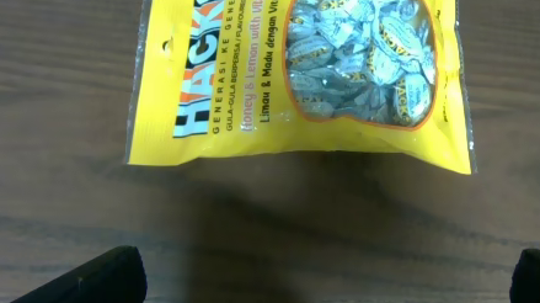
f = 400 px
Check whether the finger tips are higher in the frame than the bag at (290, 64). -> No
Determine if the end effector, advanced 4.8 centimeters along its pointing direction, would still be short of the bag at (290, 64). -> Yes
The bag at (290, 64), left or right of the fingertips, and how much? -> 1.5 centimeters to the left
